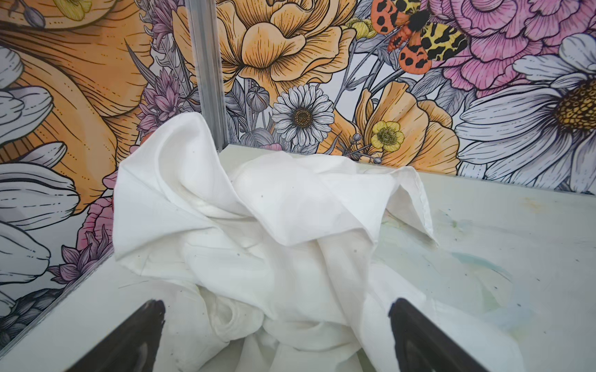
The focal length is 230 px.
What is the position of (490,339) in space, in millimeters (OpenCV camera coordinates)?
(161, 121, 215)

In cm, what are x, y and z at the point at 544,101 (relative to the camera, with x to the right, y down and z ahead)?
(37.5, -12.1, 39.3)

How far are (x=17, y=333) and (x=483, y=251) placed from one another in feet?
1.692

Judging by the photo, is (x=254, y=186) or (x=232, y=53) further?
(x=232, y=53)

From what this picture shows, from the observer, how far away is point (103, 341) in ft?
0.211

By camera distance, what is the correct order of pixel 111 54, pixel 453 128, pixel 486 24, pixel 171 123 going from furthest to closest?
1. pixel 453 128
2. pixel 486 24
3. pixel 111 54
4. pixel 171 123

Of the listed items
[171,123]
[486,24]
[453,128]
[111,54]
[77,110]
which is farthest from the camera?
[453,128]

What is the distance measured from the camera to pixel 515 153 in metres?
0.437

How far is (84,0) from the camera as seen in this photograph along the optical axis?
0.228m

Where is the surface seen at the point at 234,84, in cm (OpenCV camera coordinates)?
(-13.6, -19.9, 47.5)

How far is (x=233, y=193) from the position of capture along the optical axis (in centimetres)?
16.3

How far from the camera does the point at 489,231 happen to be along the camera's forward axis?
32.7cm

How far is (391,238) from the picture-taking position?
30.2cm

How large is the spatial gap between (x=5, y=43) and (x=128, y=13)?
0.145 meters

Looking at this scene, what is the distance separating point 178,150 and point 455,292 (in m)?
0.288

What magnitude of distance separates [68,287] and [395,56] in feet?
1.823

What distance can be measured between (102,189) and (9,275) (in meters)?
0.114

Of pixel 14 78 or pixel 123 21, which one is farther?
pixel 123 21

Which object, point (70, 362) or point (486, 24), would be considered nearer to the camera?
point (70, 362)

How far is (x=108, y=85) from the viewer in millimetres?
270

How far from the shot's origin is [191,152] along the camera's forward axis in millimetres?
172

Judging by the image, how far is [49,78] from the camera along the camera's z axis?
209 mm

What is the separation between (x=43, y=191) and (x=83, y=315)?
128 mm
